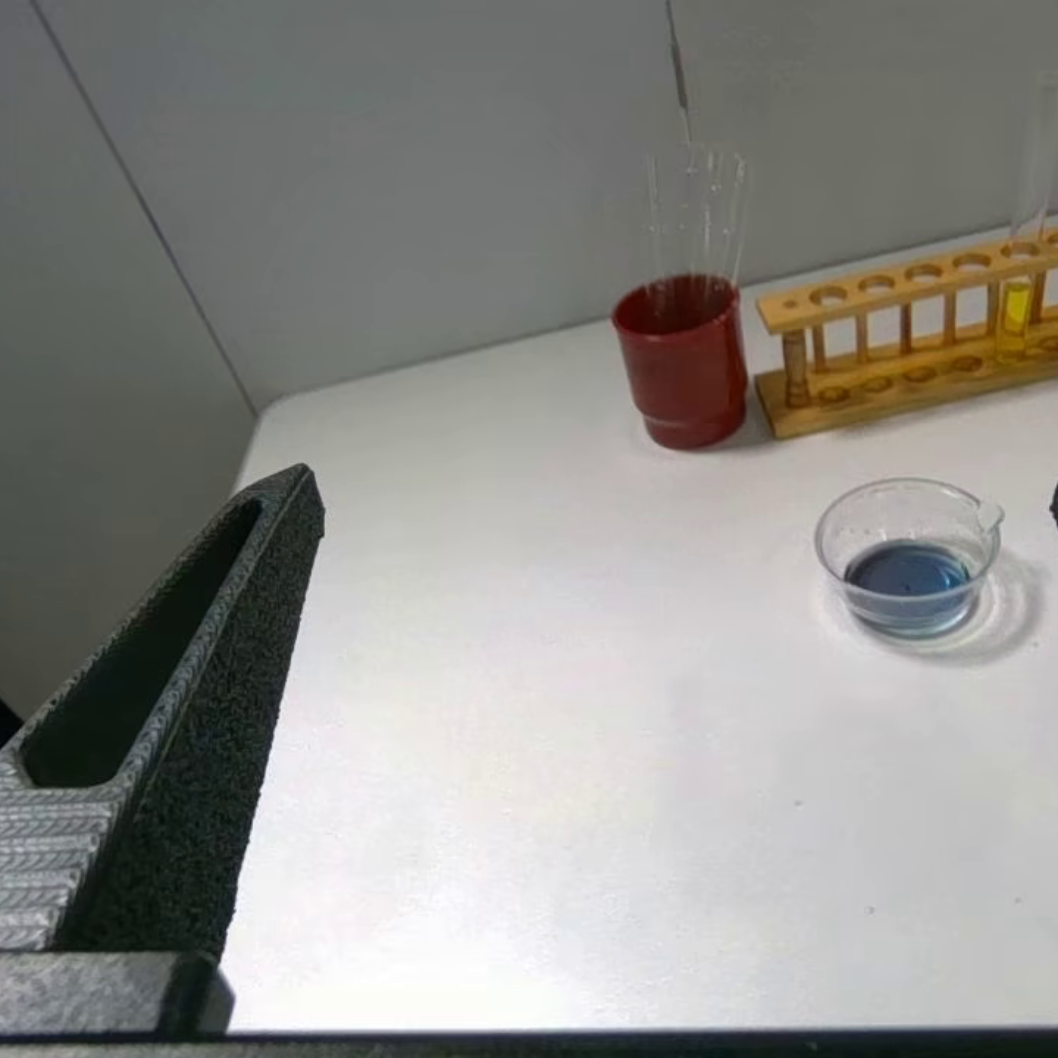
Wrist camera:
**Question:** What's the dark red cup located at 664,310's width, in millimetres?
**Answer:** My estimate is 73 millimetres.

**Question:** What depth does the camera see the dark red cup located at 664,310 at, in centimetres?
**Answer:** Approximately 62.6 centimetres.

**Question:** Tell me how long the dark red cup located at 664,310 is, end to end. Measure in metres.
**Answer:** It's about 0.112 metres long.

